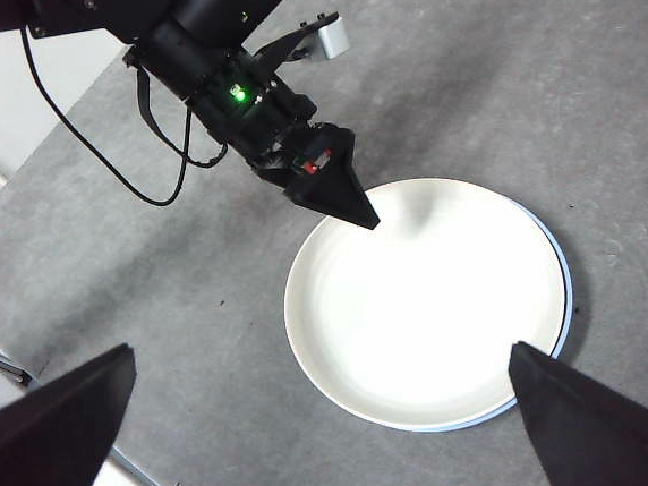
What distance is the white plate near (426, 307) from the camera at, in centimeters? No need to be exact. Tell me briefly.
40 cm from the camera.
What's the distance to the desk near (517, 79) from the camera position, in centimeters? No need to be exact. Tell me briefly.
It's 49 cm away.
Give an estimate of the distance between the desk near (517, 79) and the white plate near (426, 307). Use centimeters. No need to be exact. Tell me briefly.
Around 25 cm.
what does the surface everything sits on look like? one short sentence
It's a flat, mottled grey surface.
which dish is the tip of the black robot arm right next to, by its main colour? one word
White
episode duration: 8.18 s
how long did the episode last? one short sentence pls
The episode lasted 8.18 s.
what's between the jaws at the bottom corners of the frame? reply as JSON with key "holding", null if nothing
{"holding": null}
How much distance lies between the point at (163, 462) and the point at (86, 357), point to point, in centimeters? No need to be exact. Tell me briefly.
That's roughly 15 cm.
